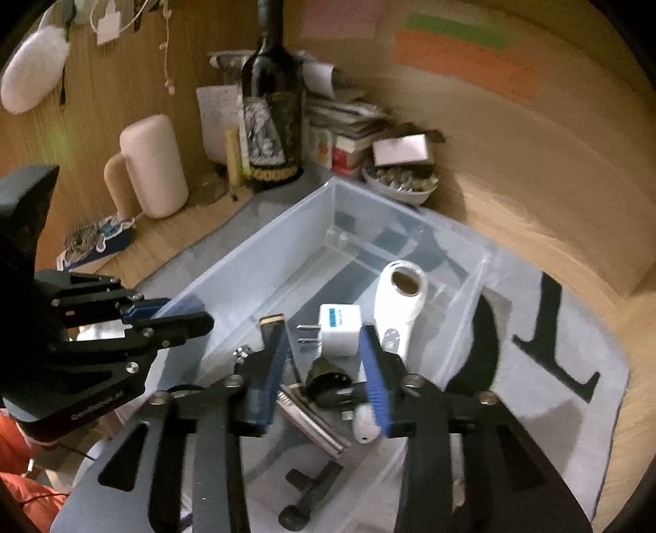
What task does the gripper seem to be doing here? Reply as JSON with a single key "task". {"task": "picking up small items from a clear plastic bin"}
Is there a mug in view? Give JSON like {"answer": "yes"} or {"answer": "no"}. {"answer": "yes"}
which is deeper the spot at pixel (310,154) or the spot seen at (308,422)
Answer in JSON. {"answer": "spot at pixel (310,154)"}
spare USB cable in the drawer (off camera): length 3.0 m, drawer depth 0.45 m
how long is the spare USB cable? The spare USB cable is 3.0 m long.
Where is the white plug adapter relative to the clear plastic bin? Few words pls inside the bin
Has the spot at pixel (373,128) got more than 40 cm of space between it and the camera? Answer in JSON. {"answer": false}
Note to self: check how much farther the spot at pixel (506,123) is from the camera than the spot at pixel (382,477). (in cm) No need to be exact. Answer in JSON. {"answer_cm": 9}
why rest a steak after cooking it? Resting lets the juices settle back into the meat so fewer run out when you cut it.
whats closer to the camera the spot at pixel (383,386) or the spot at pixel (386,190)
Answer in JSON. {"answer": "spot at pixel (383,386)"}
